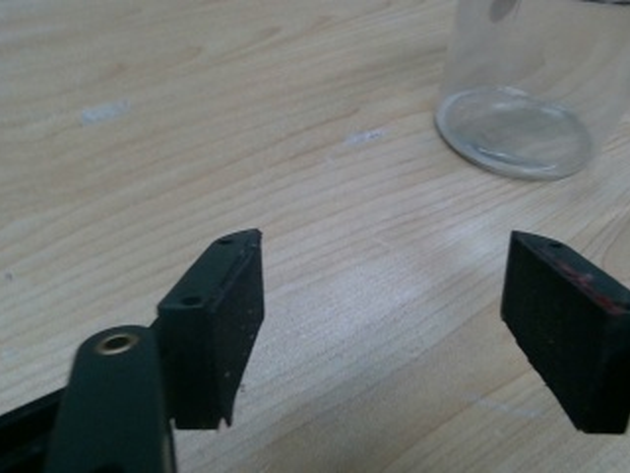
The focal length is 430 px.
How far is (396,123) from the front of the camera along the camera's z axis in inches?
8.12

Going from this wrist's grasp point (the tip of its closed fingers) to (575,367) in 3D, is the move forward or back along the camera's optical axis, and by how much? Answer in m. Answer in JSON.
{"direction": "back", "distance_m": 0.041}

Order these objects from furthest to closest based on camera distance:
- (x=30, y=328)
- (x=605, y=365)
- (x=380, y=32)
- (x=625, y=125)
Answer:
(x=380, y=32)
(x=625, y=125)
(x=30, y=328)
(x=605, y=365)

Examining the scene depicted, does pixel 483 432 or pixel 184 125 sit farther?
pixel 184 125

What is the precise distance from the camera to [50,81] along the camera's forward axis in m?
0.229

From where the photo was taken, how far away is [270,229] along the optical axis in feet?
0.545

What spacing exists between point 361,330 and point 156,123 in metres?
0.141

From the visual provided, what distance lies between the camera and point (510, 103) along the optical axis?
176 millimetres

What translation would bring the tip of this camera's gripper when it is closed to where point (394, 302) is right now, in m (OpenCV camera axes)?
(0.010, 0.015, 0.032)

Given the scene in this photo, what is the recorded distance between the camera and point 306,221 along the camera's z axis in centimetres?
16.8

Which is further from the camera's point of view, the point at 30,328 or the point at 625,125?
the point at 625,125

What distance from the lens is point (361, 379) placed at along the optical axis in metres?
0.129

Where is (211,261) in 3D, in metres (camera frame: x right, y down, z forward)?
(-0.020, 0.005, 0.085)

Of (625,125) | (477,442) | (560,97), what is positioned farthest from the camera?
(625,125)

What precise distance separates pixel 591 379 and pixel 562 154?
0.144 meters

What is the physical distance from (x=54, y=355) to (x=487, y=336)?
137 mm

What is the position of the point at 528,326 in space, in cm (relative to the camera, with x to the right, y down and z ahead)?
(4.5, 1.9, 8.7)

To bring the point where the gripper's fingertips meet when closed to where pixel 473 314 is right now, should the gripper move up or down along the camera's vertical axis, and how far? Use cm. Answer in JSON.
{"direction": "down", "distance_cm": 1.9}

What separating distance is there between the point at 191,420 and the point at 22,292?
11.1 cm

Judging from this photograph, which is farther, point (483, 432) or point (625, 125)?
point (625, 125)

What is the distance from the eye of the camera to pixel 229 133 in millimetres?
202

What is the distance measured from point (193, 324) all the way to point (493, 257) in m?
0.122

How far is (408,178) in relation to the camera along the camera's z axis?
18.3cm

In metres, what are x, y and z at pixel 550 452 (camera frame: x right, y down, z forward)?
(0.066, 0.060, 0.114)

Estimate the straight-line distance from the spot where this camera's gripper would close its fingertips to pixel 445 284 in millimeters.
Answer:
48

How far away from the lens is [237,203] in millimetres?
175

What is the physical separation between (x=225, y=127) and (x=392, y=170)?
0.082 m
